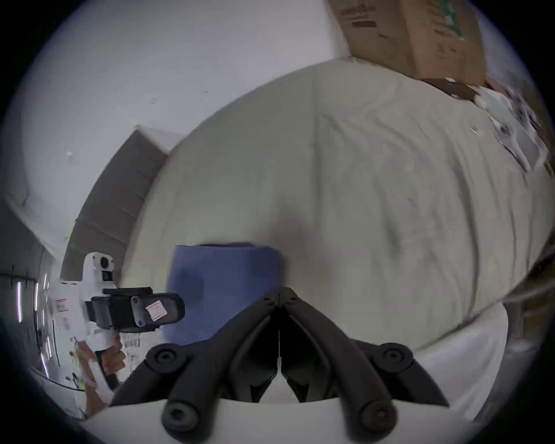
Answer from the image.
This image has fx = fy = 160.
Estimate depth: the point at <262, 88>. 27.9 inches
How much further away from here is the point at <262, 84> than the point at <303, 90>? 12.1 inches
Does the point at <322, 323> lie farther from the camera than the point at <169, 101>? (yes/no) no
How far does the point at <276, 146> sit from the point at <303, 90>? 13.2 inches
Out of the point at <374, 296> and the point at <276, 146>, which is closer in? the point at <374, 296>
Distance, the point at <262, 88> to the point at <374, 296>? 39.8 inches
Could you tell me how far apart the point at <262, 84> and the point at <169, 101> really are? 25.0 inches
